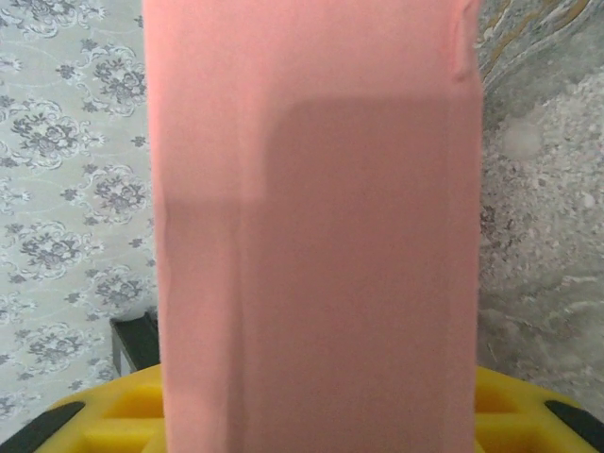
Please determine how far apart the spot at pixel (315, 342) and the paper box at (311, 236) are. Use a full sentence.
Going straight from the spot at pixel (315, 342) to the paper box at (311, 236) covers 1.3cm.
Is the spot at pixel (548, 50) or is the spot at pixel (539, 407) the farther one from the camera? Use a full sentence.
Given the spot at pixel (548, 50) and the spot at pixel (539, 407), the farther one from the lens is the spot at pixel (548, 50).
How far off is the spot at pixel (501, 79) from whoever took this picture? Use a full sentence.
The range from the camera to the spot at pixel (501, 79) is 12.2cm.
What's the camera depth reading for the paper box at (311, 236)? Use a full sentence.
In camera coordinates, the paper box at (311, 236) has a depth of 4.5cm.
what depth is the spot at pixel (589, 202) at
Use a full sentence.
Seen from the camera, the spot at pixel (589, 202) lies at a depth of 10.6cm.
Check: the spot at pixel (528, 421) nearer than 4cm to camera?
no
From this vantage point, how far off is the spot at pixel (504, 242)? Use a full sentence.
The distance from the camera to the spot at pixel (504, 242) comes out to 12.5cm.
